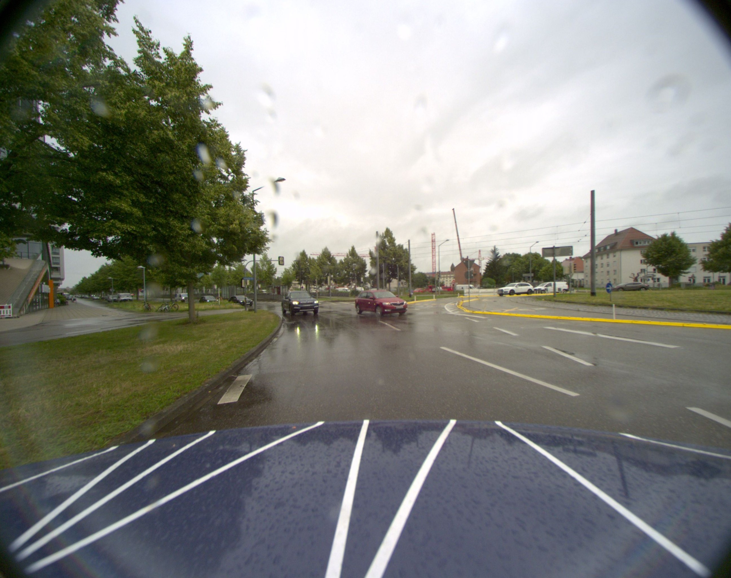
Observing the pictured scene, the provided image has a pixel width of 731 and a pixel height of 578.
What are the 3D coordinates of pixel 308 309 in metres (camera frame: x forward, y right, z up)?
(16.86, -3.86, -1.13)

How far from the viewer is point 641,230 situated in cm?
7706

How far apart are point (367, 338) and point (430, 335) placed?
2.02 meters

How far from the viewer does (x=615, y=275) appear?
3100 inches

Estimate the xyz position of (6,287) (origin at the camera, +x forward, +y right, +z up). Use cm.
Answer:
(2443, -3429, 45)

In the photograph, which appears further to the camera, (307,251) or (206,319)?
(307,251)

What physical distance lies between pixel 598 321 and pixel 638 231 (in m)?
102

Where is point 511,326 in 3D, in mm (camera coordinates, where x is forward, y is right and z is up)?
(9306, 5247, -1245)

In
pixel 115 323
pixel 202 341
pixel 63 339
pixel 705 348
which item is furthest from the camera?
pixel 115 323

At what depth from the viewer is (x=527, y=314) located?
39.5 ft

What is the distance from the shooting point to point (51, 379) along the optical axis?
218 inches

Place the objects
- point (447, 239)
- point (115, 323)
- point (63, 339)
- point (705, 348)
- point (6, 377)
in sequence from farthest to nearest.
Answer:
point (447, 239) > point (115, 323) > point (63, 339) > point (6, 377) > point (705, 348)

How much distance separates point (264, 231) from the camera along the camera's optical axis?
1292cm

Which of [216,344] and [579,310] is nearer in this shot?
[216,344]

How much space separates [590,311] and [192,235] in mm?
16095

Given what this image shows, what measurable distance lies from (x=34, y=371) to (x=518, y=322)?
1459cm

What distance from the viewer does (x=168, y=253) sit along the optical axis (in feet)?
25.6

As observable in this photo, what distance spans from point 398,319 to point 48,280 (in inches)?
1842

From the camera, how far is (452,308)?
16.8 m

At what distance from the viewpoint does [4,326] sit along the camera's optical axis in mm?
15313

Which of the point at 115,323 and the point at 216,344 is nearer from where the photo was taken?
the point at 216,344

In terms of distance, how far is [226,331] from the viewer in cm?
1085

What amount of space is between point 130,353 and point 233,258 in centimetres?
713
